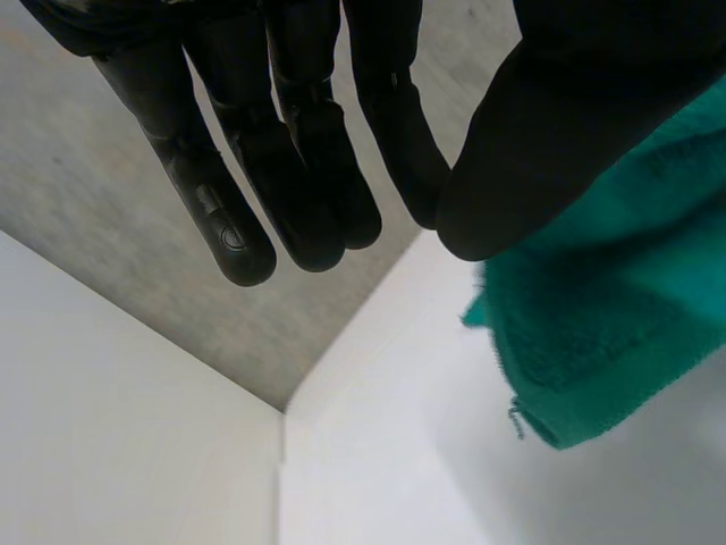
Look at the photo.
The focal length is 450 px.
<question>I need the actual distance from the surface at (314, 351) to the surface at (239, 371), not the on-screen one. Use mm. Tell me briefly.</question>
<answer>Best guess: 122 millimeters.</answer>
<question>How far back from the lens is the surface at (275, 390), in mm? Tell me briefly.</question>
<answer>Depth: 718 millimeters.</answer>
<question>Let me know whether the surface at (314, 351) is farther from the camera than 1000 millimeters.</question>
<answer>No</answer>
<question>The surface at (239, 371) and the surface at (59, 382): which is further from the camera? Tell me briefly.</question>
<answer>The surface at (239, 371) is more distant.</answer>
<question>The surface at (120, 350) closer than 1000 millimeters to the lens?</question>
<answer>Yes</answer>
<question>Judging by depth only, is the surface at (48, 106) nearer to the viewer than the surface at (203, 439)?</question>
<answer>No</answer>
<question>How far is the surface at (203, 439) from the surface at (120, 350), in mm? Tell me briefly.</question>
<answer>About 163 millimeters, straight-line.</answer>
